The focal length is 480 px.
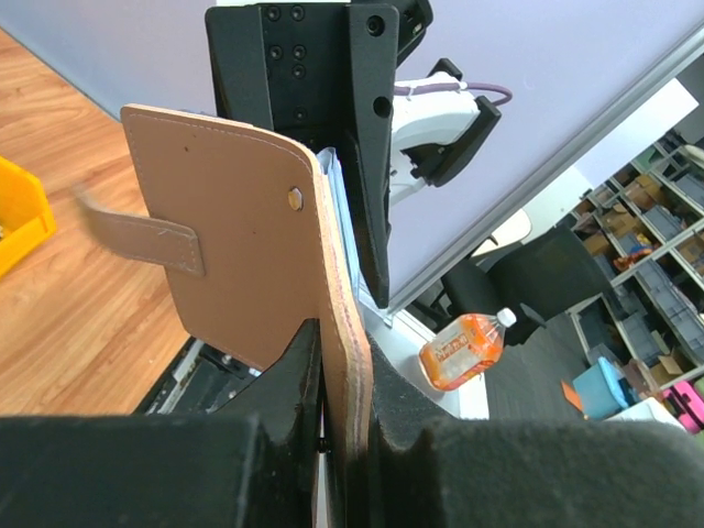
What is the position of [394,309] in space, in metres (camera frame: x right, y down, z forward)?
(0.088, 0.096, 1.002)

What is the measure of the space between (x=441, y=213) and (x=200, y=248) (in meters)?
0.732

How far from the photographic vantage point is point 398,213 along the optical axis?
906 millimetres

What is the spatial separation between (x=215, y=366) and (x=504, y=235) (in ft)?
7.878

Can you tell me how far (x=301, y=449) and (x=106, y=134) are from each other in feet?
2.741

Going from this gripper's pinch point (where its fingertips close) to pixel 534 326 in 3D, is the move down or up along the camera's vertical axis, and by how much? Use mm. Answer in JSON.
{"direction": "down", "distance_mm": 275}

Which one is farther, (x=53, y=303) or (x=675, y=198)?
(x=675, y=198)

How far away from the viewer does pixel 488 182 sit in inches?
33.37

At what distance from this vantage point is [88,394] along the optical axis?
483mm

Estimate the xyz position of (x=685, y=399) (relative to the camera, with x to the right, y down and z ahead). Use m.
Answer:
(2.447, 0.996, 3.476)

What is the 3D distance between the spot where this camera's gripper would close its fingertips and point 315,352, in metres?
0.037

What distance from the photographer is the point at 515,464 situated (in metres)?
0.032

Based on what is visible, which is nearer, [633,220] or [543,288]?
[543,288]

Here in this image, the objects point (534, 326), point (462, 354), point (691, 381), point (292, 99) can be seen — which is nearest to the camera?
point (292, 99)

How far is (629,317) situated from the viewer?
446.9 cm

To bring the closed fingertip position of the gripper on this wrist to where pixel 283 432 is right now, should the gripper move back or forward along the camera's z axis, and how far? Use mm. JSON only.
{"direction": "back", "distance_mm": 88}

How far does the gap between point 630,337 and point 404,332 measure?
4103mm

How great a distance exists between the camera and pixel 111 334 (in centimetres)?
54.5

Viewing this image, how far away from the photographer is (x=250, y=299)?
19.1 centimetres

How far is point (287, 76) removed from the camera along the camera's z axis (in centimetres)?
20.5

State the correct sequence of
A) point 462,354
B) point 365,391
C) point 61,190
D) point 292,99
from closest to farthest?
point 365,391
point 292,99
point 61,190
point 462,354

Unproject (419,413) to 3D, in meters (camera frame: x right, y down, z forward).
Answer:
(0.011, 0.024, 0.078)

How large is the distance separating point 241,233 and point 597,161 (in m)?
4.059

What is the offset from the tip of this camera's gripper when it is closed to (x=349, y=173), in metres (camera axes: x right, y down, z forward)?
(0.002, -0.058, 0.052)

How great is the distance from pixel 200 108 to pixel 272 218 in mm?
798

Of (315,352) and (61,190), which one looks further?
(61,190)

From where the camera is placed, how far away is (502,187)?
84.8cm
